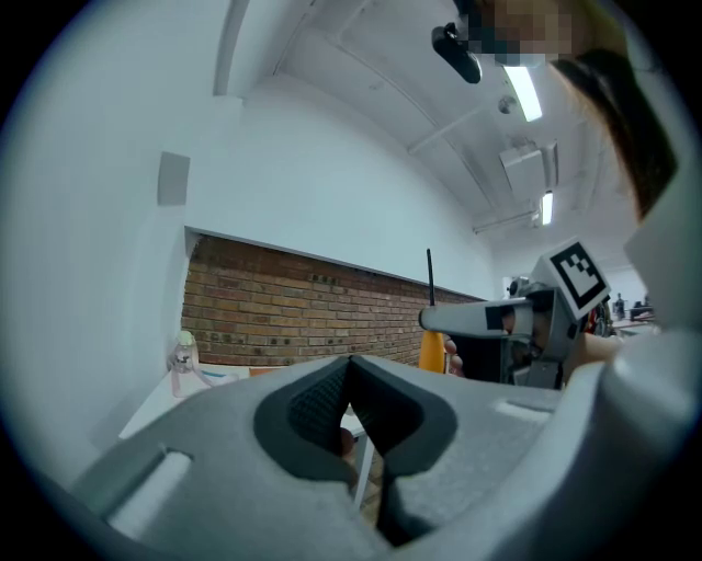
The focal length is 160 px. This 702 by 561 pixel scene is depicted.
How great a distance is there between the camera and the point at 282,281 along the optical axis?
3.109ft

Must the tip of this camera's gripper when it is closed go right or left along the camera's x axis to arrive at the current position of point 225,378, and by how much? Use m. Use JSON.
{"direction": "left", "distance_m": 0.573}

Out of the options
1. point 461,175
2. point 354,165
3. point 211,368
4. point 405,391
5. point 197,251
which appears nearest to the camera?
point 405,391

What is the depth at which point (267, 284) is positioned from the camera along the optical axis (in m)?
0.896

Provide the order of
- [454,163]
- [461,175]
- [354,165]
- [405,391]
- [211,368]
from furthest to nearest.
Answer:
[461,175]
[454,163]
[354,165]
[211,368]
[405,391]

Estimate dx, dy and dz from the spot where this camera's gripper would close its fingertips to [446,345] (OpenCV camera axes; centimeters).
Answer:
(10.2, 2.4, 5.6)

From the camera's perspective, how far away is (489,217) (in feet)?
9.538

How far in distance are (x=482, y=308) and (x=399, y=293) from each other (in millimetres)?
1450

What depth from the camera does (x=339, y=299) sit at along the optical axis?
1.152m

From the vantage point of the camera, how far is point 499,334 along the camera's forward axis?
110mm

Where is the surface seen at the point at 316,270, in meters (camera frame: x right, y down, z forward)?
(-0.228, -0.053, 1.080)

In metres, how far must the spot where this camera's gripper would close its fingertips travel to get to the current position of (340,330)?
1.066

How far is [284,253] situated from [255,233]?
0.798ft

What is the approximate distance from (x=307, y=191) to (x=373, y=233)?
55.7cm

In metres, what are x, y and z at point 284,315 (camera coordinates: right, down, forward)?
(-0.392, 0.220, 0.930)

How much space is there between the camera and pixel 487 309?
0.118 m

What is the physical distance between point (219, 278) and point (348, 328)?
87.3cm

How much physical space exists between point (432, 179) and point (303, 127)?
6.373 ft

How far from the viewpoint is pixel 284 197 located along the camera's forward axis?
85.2 centimetres

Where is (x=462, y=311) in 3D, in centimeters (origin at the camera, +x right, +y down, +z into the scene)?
(10.2, 3.1, 13.4)

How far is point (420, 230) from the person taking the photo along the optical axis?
1.633m

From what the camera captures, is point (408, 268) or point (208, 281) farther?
point (408, 268)

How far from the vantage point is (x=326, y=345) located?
105.3 cm

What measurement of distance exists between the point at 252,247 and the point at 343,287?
2.141ft

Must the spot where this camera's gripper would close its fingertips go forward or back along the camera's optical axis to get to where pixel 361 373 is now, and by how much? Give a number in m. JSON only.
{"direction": "back", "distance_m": 0.020}

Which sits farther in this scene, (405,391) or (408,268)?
(408,268)

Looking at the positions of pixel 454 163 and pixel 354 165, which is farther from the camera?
pixel 454 163
